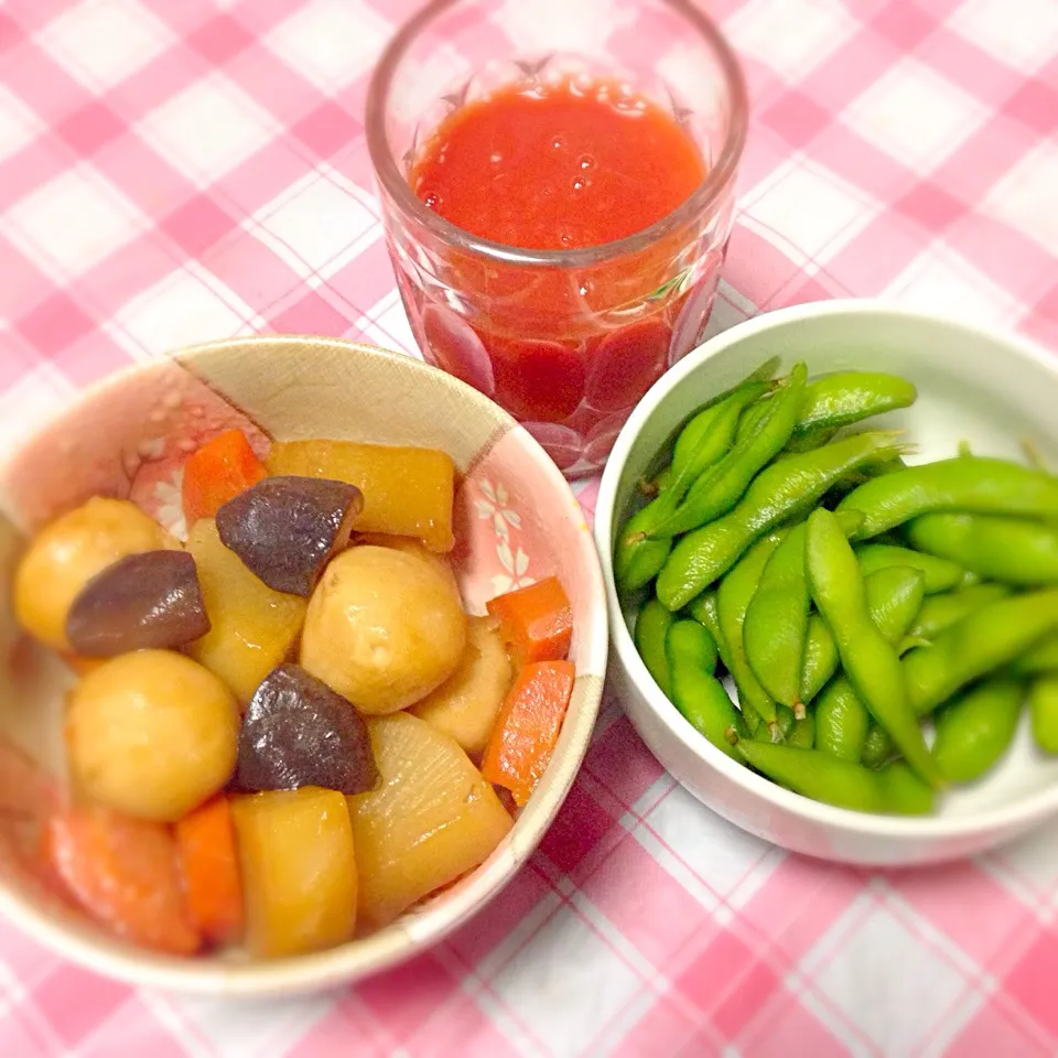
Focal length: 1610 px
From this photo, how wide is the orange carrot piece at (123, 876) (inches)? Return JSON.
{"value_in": 0.9}
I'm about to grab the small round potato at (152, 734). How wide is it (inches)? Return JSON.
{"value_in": 1.3}
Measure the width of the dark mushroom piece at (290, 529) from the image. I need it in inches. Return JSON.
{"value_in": 1.0}
